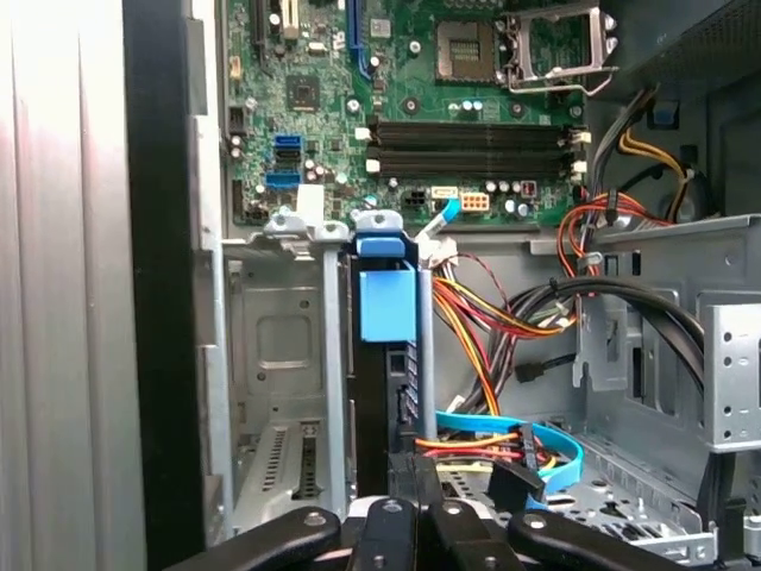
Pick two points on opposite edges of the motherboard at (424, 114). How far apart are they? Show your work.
Actual size ≈ 24.1 cm
Edge pixels: (228, 114), (583, 114)
Size in the image = 583 - 228 = 355 px
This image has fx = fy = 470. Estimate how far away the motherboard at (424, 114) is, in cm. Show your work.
Depth = focal length · actual size / size in the image = 470 · 24.1 / 355 = 31.9 cm
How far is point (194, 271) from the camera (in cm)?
15.3
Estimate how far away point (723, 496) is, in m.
0.207
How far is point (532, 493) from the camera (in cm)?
14.0
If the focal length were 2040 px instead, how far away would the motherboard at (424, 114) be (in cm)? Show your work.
Depth = focal length · actual size / size in the image = 2040 · 24.1 / 355 = 138.5 cm
